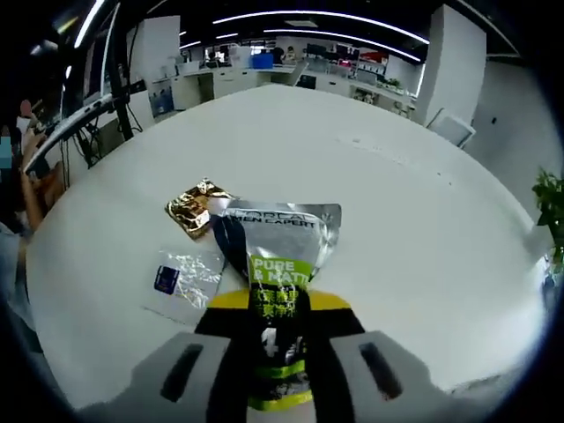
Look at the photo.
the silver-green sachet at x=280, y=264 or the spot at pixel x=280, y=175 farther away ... spot at pixel x=280, y=175
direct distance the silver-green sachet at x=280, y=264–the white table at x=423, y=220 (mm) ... 197
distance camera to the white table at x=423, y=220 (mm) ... 184
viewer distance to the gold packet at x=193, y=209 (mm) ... 175
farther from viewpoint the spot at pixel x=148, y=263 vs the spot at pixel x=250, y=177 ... spot at pixel x=250, y=177
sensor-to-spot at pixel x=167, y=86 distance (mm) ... 2474
